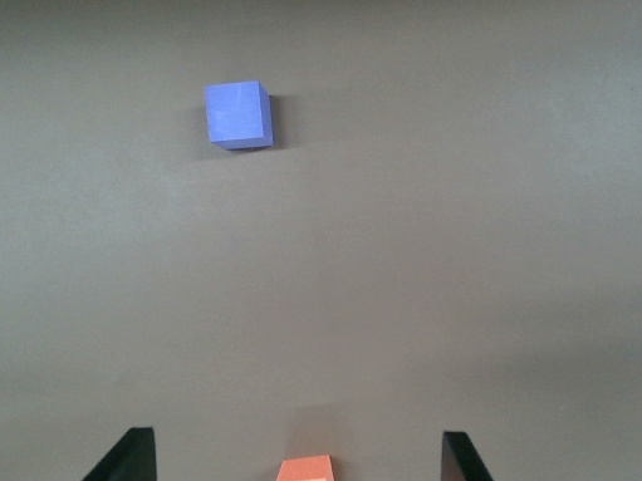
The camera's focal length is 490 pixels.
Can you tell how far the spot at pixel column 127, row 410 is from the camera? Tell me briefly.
Along the camera's viewing axis, the spot at pixel column 127, row 410 is 61.6 cm out.
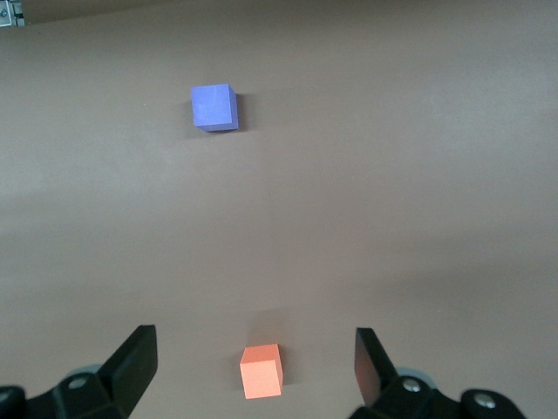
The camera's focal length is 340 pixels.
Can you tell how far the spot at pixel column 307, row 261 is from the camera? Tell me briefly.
Along the camera's viewing axis, the spot at pixel column 307, row 261 is 59.5 cm out.
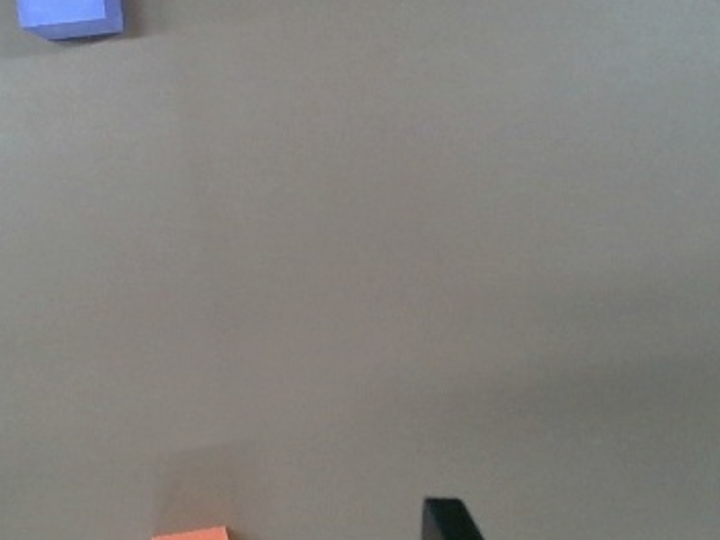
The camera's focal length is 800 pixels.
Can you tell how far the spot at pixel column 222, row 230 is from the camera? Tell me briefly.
Along the camera's viewing axis, the spot at pixel column 222, row 230 is 59.1 cm out.
